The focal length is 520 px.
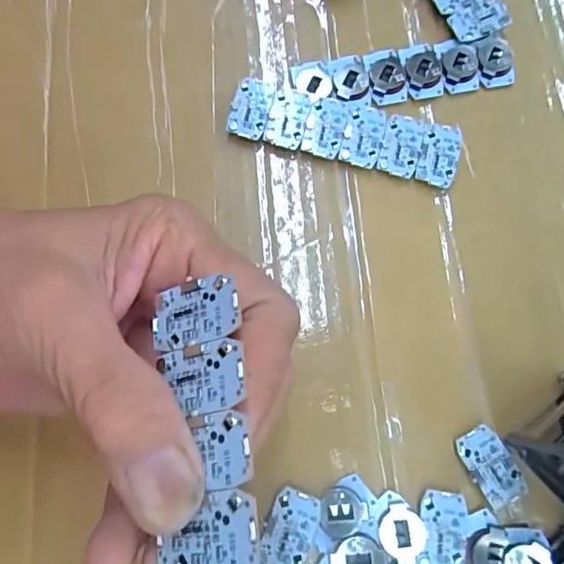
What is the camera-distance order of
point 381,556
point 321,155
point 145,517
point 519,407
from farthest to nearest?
point 321,155 → point 519,407 → point 381,556 → point 145,517

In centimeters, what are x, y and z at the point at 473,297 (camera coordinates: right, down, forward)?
(8.6, 0.7, 23.4)

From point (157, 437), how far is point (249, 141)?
162mm

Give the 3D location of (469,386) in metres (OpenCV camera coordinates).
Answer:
(0.081, 0.045, 0.224)

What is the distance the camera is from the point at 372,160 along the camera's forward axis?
0.241 meters

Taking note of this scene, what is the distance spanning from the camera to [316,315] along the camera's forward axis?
227 mm

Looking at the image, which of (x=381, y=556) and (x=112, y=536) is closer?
(x=112, y=536)

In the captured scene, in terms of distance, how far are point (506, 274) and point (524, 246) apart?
0.053ft

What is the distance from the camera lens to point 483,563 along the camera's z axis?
196 mm

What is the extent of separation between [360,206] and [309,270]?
0.038 metres

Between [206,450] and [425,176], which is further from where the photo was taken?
[425,176]

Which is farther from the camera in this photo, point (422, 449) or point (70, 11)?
point (70, 11)

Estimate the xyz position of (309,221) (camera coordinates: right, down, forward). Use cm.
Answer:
(1.3, -2.8, 23.8)

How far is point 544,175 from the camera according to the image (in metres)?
0.245

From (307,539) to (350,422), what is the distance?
47 mm

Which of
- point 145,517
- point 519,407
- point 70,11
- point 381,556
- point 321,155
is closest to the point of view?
point 145,517

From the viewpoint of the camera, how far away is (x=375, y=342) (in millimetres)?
226

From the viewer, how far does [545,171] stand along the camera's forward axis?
9.67 inches

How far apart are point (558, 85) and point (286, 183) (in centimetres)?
14.2

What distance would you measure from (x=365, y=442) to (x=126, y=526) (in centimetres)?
10.8

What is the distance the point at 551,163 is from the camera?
0.246 m

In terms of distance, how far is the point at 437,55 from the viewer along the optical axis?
10.06 inches

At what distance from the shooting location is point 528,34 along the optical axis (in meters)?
0.256
